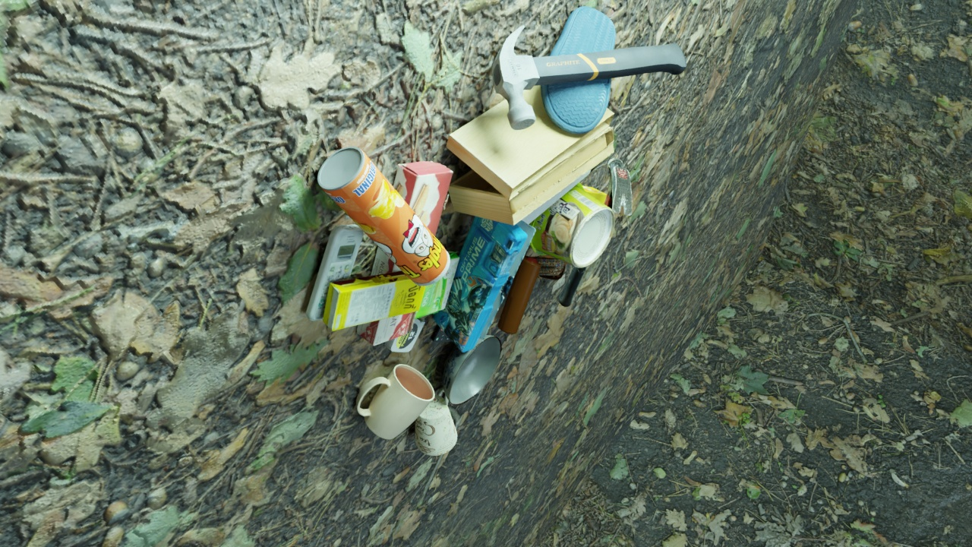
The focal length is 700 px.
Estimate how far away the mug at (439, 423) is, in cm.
132.7
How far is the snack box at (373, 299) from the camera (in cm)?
93.2
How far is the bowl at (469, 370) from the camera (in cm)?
131.2
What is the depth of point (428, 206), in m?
0.96
